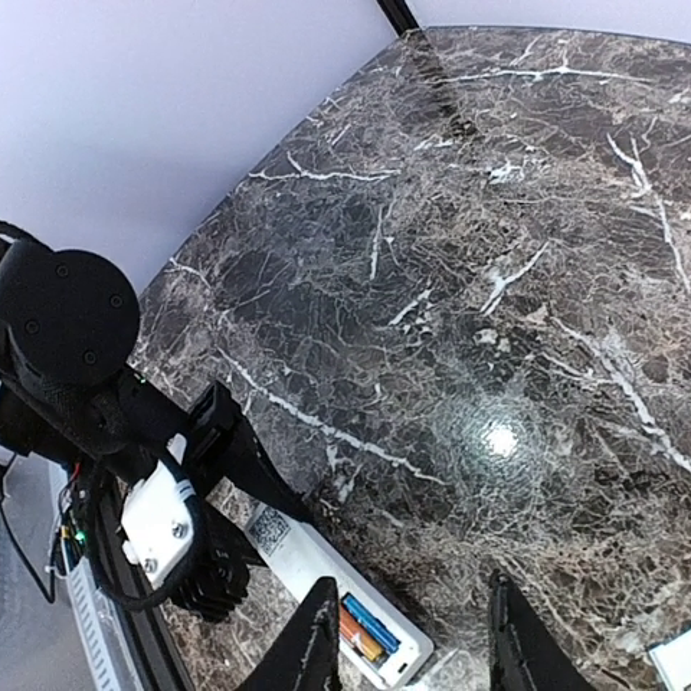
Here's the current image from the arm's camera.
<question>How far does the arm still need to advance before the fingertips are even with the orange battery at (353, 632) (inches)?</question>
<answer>3 inches</answer>
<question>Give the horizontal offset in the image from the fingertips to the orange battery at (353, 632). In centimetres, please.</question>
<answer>3 centimetres left</answer>
